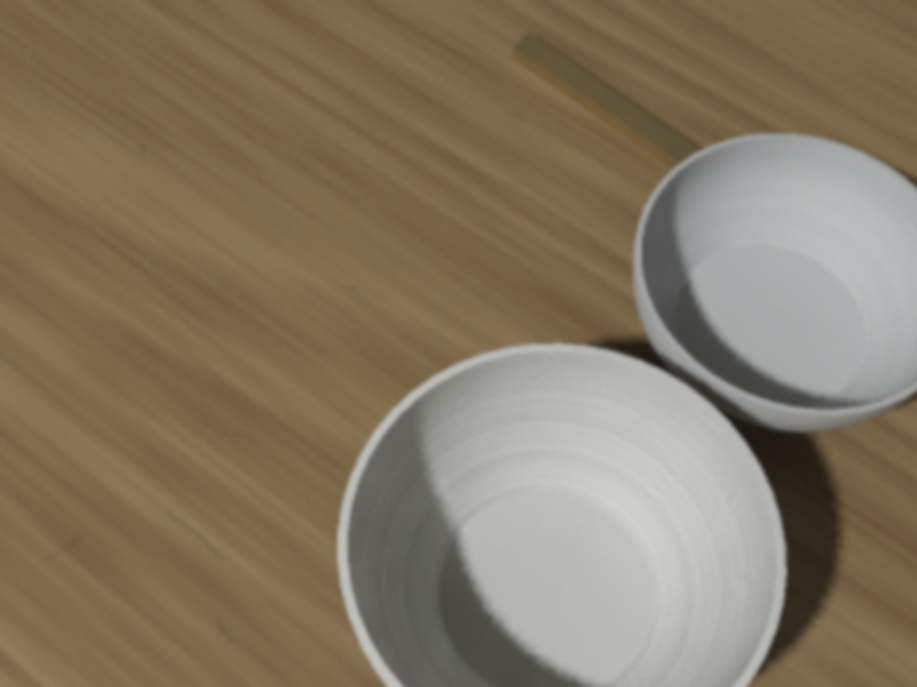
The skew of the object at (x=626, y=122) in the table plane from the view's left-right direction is 42 deg.
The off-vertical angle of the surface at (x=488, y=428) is 31 deg.
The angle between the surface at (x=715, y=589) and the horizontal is 56 deg.
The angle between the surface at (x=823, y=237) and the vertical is 44 deg.
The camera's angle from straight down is 30 deg.
